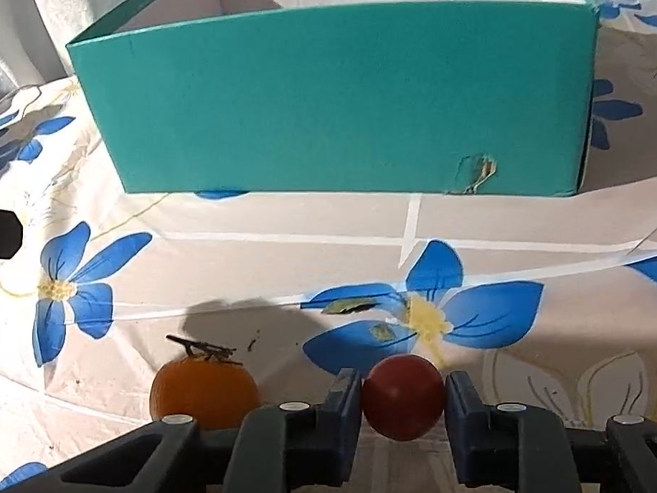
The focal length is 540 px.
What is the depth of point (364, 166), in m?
0.283
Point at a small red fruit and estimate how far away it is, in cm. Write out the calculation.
Location: (402, 397)
Opposite edges: (403, 354), (403, 441)
Apparent size = 441 − 354 = 87 px
Real size ≈ 2.1 cm
Depth = focal length × real size ÷ apparent size = 540 × 2.1 ÷ 87 = 13.0 cm
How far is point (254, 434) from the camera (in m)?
0.083
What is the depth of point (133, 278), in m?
0.263
